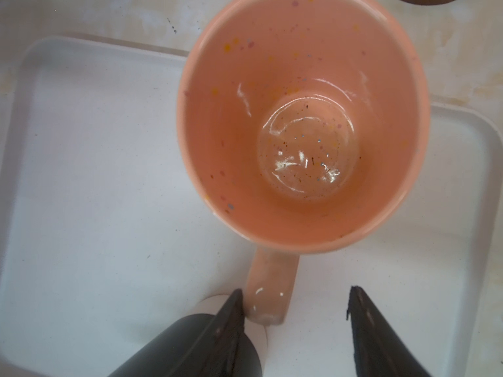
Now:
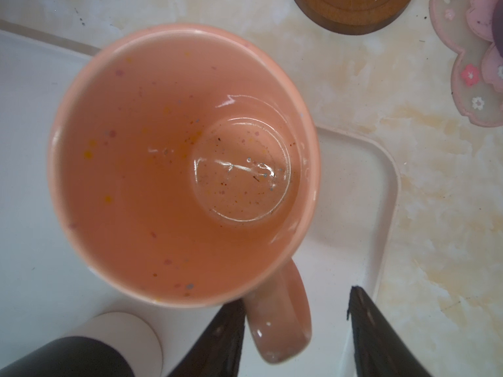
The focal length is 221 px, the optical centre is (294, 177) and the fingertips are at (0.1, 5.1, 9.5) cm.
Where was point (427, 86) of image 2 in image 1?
out of view
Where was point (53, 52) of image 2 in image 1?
[153, 58]
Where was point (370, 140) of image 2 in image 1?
[470, 110]
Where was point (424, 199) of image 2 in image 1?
out of view
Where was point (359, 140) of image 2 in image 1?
[457, 111]
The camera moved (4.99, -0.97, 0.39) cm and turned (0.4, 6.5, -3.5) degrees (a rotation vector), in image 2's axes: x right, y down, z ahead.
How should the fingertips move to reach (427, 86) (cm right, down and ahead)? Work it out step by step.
Match in image 1: out of view, so can't triangulate
Estimated depth ≈ 17.7 cm
Right of the camera ≈ 10.7 cm
Down from the camera ≈ -6.8 cm
Offset = (right, down, depth) - fingertips = (10.7, -6.8, 17.7) - (0.1, 5.1, 9.5) = (10.6, -11.9, 8.2) cm
Between the fingers? no
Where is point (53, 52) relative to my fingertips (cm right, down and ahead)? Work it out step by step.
Match in image 1: (153, 58)
Lens distortion: small
Without the rotation = (153, 58) rotated by (-0.4, -6.5, 3.5) degrees = (124, 40)
Disparity in x = 124 - 53 = 71 px
Pixels from centre = 124 - 294 = -170 px
Depth = (focal length × move right - pixels from centre × move ahead) / disparity = (221 × 4.99 - (-170) × 0.39) / 71 = (1102.79 - (-66.3)) / 71 = 1169.09 / 71 = 16.5 cm
Right of the camera ≈ -18.1 cm
Down from the camera ≈ -8.7 cm
Offset = (right, down, depth) - fingertips = (-18.1, -8.7, 16.5) - (0.1, 5.1, 9.5) = (-18.2, -13.8, 7.0) cm
Between the fingers? no
